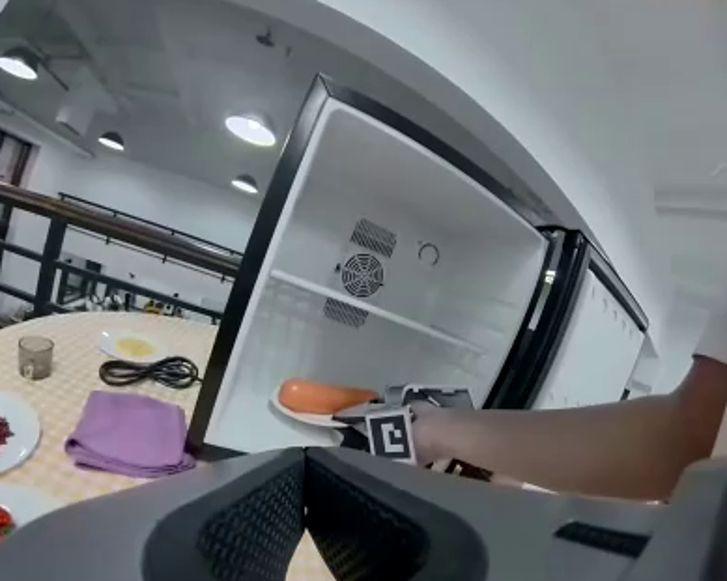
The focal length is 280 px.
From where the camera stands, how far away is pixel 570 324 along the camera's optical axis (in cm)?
38.0

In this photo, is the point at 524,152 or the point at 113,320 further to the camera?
the point at 524,152

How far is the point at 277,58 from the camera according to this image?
2101mm

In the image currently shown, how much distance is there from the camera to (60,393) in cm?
22.2

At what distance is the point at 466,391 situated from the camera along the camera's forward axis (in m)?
0.35

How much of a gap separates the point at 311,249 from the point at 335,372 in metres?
0.23

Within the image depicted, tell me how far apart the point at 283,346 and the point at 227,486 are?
423 millimetres

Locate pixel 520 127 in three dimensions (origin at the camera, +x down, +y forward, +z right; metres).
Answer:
(-0.820, 1.301, 0.817)

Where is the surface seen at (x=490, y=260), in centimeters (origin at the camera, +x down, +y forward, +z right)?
(-5.0, 46.2, 21.0)

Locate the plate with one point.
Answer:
(314, 417)

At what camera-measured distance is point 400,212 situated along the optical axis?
467 millimetres

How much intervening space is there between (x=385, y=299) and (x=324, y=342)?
0.452ft

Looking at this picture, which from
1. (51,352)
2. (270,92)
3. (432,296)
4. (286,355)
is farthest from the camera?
(270,92)

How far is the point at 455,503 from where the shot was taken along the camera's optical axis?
6.3 centimetres

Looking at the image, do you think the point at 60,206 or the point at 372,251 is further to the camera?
the point at 60,206

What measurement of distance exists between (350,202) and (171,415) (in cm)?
42.4

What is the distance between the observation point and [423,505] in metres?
0.06

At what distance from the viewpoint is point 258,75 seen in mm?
2290
